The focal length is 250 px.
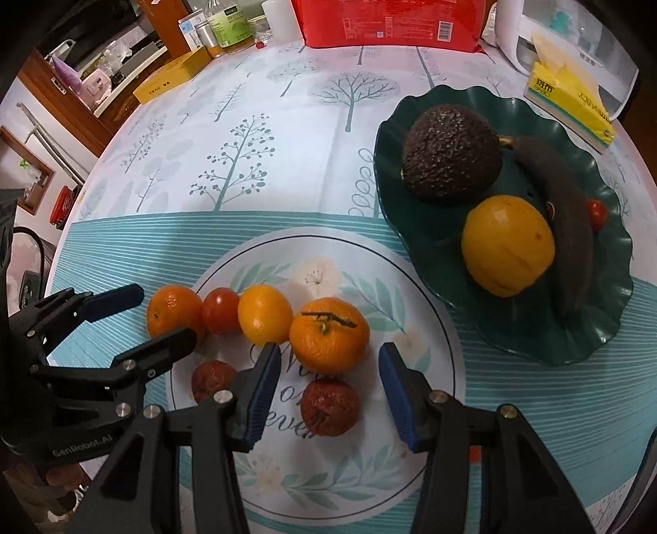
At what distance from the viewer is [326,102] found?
8.11 inches

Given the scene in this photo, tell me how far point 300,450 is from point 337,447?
0.023m

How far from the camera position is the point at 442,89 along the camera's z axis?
6.11 inches

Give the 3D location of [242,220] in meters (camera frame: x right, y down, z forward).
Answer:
(-0.066, -0.047, 0.177)

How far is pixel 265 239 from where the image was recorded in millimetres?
168

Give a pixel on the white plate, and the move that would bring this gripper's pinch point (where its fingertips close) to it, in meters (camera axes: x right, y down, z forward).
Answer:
(383, 462), offset (0.030, 0.067, -0.014)

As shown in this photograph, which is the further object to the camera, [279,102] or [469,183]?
[279,102]

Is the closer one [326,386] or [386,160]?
[326,386]

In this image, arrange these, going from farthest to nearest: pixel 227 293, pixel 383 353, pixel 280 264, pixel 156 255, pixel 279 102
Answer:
1. pixel 279 102
2. pixel 156 255
3. pixel 280 264
4. pixel 227 293
5. pixel 383 353

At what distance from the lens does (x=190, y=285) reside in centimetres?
16.9

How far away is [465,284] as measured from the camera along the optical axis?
0.122 metres

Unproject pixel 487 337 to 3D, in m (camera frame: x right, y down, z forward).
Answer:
(0.077, 0.027, 0.103)

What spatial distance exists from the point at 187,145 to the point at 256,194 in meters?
0.151

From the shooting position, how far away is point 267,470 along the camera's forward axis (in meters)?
0.123

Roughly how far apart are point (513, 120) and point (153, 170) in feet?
1.308

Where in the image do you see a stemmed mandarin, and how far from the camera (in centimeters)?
(328,341), 11.0 centimeters

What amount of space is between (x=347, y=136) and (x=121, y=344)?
276 millimetres

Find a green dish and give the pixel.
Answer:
(608,328)

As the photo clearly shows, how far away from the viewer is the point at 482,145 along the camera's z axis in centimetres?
10.3

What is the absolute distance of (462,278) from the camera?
0.124 m
